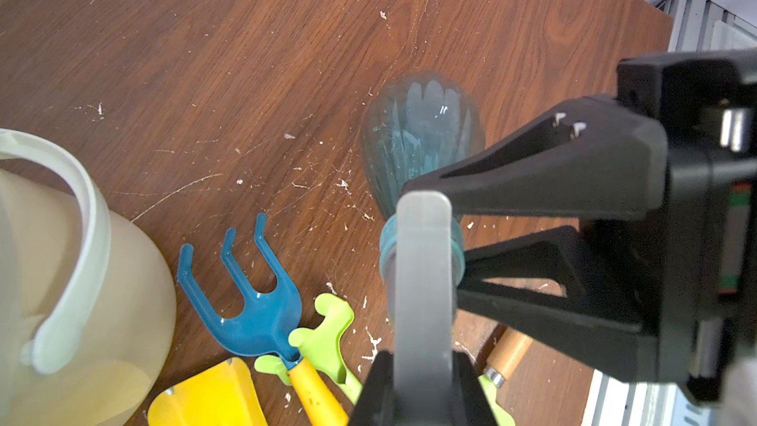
to reach the blue rake near <255, 306> do the jaws go right?
=> No
What's the forward offset of the blue rake near <255, 306> from the fingertips along the tool axis? Measure in inches.
=> 4.7
